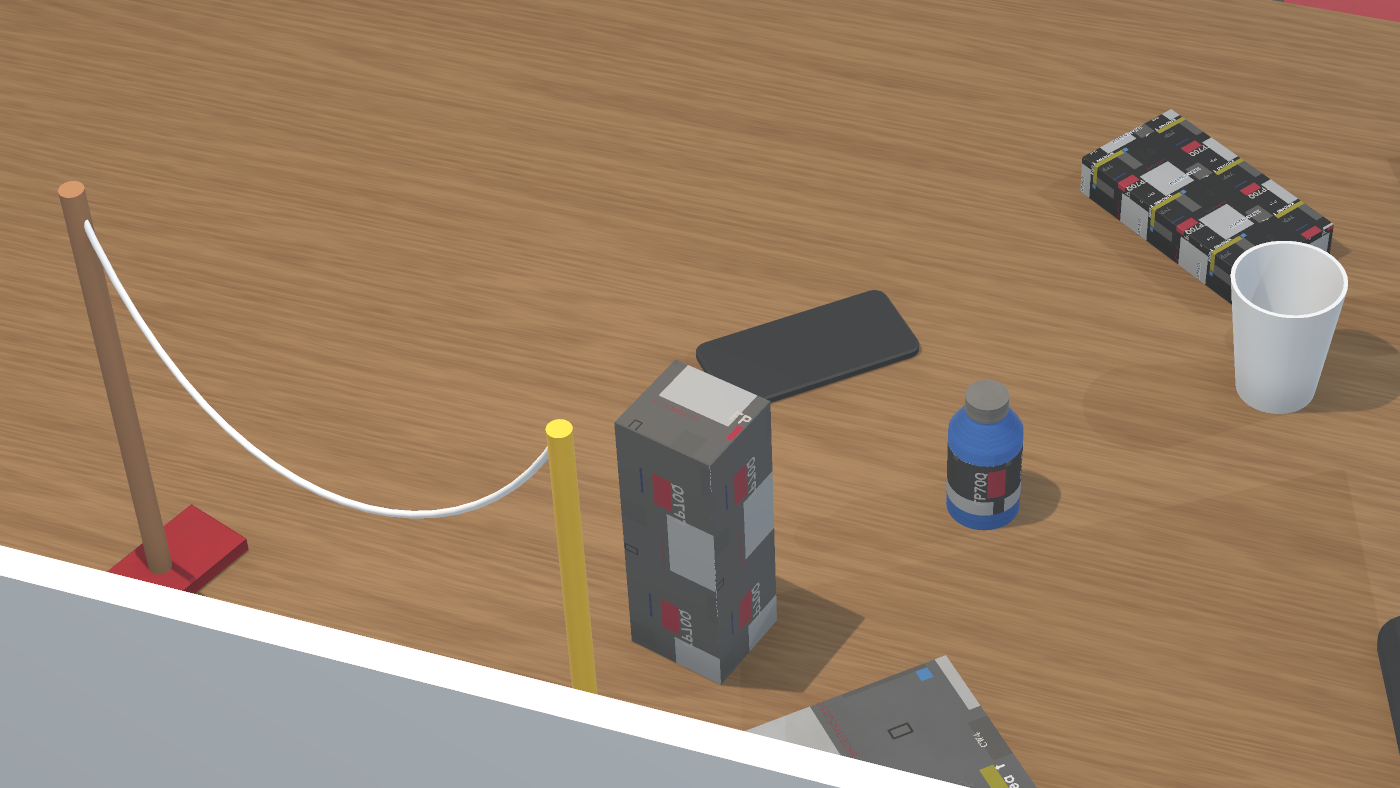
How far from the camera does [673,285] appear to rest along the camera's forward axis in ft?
7.606

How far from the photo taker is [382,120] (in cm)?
247.6

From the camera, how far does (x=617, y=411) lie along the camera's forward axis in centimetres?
222.2

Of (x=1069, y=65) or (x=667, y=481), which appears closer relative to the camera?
(x=667, y=481)

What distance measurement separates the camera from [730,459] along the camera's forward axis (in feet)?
6.253

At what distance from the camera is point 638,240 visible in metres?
2.357

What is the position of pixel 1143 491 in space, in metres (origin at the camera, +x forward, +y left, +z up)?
(2.144, -0.313, -0.069)

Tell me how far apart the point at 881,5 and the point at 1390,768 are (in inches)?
34.65

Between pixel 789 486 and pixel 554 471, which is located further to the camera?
pixel 789 486

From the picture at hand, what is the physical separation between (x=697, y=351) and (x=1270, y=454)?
42.5cm

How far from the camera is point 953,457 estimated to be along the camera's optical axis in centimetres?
209.1

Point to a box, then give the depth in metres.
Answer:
[1195,198], 2.313 metres

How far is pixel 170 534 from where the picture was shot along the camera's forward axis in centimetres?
212.8

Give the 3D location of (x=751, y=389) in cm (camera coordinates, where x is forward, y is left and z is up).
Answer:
(222.1, -3.8, 0.3)

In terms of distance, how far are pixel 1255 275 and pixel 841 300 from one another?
1.022ft

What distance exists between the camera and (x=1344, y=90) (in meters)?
2.457

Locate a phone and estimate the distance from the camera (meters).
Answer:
(811,347), 2.251 meters

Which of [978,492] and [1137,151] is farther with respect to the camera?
[1137,151]

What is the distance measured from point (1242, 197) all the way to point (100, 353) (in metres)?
0.883
